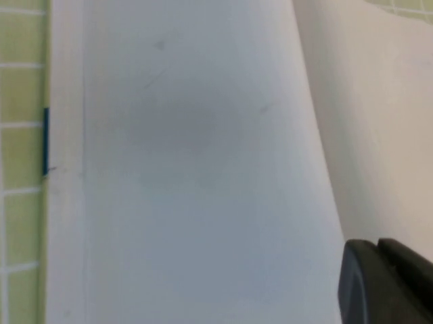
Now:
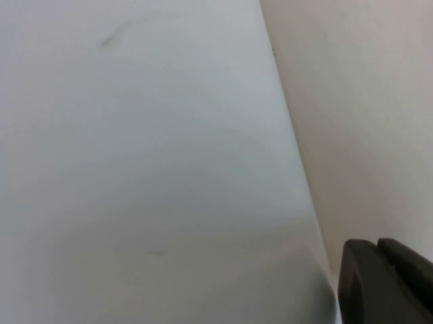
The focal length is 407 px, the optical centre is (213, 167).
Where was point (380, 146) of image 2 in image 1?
[342, 178]
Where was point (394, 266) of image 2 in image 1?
on the gripper
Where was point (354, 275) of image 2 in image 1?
on the gripper
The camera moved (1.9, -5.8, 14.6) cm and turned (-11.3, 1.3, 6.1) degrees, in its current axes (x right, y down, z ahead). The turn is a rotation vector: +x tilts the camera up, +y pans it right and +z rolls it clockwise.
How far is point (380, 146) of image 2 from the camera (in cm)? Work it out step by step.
In image 1: (342, 178)
Lens distortion: small
Corrected for the turn = (342, 178) rotated by (11.3, -1.3, -6.1) degrees = (330, 84)
Disparity in y = 84 - 146 = -62 px
Pixels from centre = 84 - 167 = -83 px
Depth = (focal length * move down - pixels from centre * move ahead) / disparity = (407 * (-5.8) - (-83) * 14.6) / (-62) = (-2360.6 - (-1211.8)) / (-62) = -1148.8 / (-62) = 18.5 cm
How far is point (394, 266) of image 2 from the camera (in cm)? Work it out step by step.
In image 1: it moves with the camera, so can't triangulate
Depth ≈ 9.4 cm
